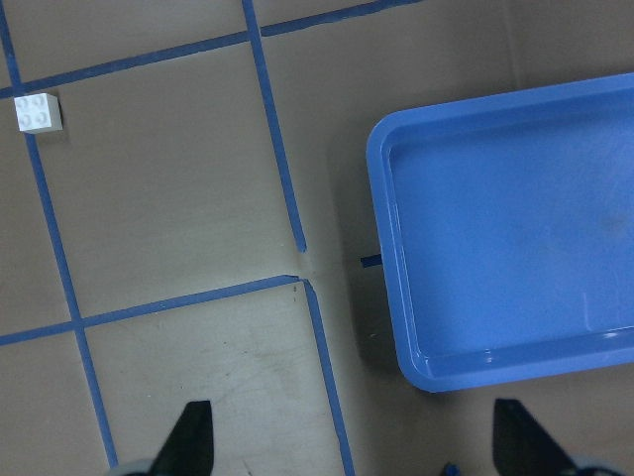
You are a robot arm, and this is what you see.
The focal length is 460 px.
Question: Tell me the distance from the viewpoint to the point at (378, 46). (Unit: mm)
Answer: 445 millimetres.

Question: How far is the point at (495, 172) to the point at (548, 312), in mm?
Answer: 151 millimetres.

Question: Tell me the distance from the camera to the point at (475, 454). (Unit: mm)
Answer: 474 millimetres.

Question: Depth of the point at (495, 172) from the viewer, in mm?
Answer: 451 millimetres.

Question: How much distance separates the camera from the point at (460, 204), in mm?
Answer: 454 millimetres.

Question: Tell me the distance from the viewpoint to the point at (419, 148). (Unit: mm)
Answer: 450 millimetres.

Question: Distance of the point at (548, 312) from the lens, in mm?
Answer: 460 millimetres.

